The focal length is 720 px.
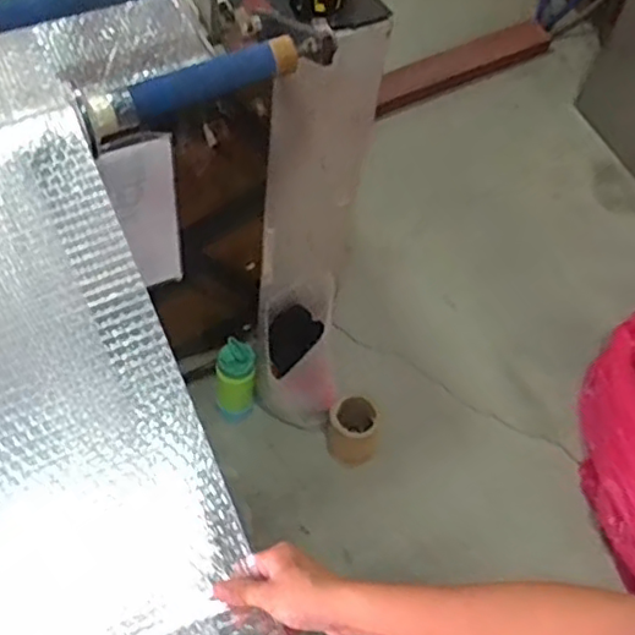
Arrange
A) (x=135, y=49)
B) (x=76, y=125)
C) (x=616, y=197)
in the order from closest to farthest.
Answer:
(x=76, y=125), (x=135, y=49), (x=616, y=197)

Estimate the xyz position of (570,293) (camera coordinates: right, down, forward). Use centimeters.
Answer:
(62.3, -5.2, 189.6)

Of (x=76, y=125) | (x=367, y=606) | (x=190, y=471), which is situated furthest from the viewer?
(x=76, y=125)

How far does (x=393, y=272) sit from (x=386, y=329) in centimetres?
14.6

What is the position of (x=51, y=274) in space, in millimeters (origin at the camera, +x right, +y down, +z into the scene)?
(-237, -37, 619)

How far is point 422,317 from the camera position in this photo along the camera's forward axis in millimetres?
1630

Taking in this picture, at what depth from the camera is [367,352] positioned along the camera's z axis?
155.4 cm

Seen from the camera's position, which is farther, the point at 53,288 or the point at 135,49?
the point at 135,49

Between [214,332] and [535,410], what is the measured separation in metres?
0.688

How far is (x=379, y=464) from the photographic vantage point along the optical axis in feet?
4.724

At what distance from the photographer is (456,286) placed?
1.674 meters

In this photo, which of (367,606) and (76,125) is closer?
(367,606)

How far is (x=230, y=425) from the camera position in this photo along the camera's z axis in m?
1.429

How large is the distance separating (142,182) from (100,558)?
0.533 meters

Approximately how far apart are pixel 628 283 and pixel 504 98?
0.605 meters

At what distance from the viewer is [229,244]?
115.3 cm

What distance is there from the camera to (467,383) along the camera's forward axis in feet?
5.117

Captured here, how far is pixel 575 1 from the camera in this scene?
93.07 inches

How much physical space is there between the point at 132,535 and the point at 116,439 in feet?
0.267

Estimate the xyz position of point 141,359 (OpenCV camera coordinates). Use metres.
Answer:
(-0.155, 0.037, 0.612)

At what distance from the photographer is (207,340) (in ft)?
4.299

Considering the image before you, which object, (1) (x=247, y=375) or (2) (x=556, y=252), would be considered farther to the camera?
(2) (x=556, y=252)

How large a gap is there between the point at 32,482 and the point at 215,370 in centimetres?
77.7
